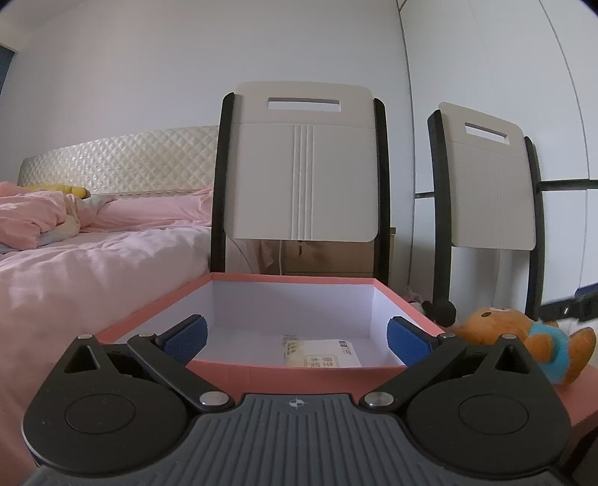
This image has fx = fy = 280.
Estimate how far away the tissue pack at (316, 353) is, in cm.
32.6
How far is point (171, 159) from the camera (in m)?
1.208
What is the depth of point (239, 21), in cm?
123.8
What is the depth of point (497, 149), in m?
0.514
